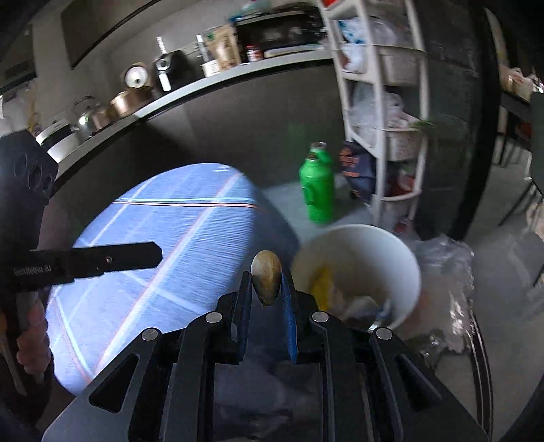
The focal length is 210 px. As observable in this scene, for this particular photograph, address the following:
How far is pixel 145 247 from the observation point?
128mm

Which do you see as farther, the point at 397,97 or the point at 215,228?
the point at 397,97

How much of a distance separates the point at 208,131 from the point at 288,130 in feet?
1.468

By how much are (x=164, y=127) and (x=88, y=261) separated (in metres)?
1.210

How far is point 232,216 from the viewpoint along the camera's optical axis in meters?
0.286

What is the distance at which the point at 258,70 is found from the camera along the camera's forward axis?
83.6 centimetres

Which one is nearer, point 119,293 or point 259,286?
point 259,286

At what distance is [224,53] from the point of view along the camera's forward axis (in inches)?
33.24

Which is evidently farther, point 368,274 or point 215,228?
point 368,274

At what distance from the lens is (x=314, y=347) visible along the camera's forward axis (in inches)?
2.72

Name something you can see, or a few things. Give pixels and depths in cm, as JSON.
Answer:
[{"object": "small oval shell-like scrap", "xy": [266, 277], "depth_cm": 12.2}, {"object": "yellow wrapper", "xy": [321, 285], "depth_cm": 37.4}, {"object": "white bucket", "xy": [390, 258], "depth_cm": 31.5}, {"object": "white shelf rack", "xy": [380, 101], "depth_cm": 48.7}]

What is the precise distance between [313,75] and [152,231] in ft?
3.424

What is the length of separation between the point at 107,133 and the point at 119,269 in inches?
41.56

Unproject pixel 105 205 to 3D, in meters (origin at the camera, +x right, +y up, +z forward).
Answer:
(-0.724, 0.104, 0.732)

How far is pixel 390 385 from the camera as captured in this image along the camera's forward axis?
0.138ft

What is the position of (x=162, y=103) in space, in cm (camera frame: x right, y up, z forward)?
(-58.0, 69.9, 90.8)

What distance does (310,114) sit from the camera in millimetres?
988

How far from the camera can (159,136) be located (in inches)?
41.22
